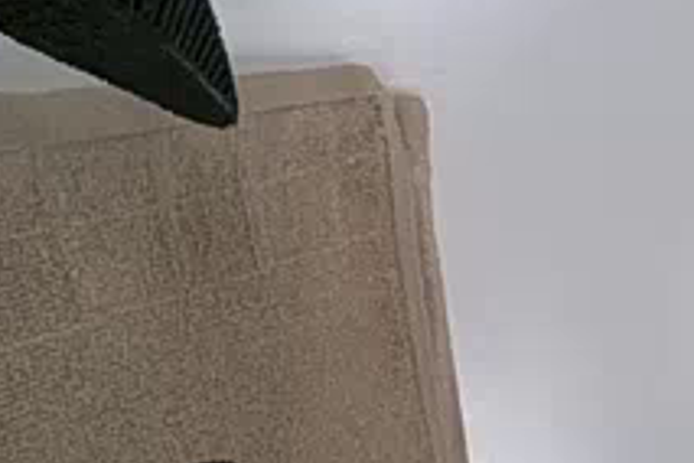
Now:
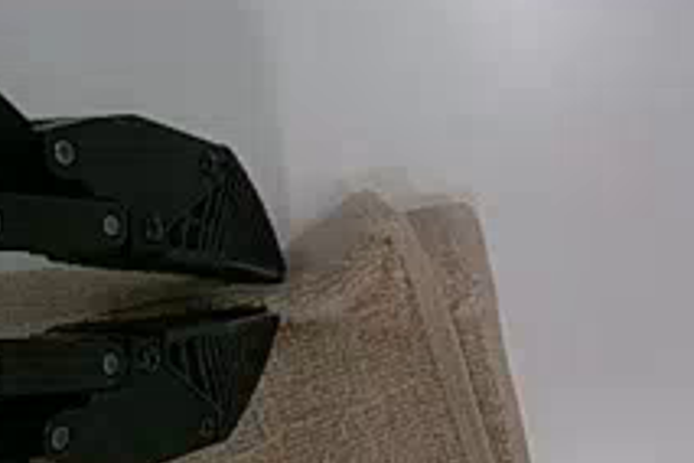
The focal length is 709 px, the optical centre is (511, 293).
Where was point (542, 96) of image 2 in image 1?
[342, 29]
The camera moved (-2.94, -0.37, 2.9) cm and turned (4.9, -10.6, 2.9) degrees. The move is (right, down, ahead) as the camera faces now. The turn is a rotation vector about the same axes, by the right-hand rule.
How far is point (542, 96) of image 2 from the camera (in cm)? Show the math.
Same point in image 1: (342, 29)
Lens distortion: small
Corrected for the turn = (342, 29) rotated by (-4.9, 10.6, -2.9) degrees = (468, 107)
Shift in x = 468 − 542 = -74 px
Pixels from centre = 468 − 511 = -43 px
Depth = (focal length × move right − pixels from centre × move ahead) / shift = (709 × (-2.94) − (-43) × 2.9) / (-74) = (-2084.46 − (-124.7)) / (-74) = -1959.76 / (-74) = 26.5 cm
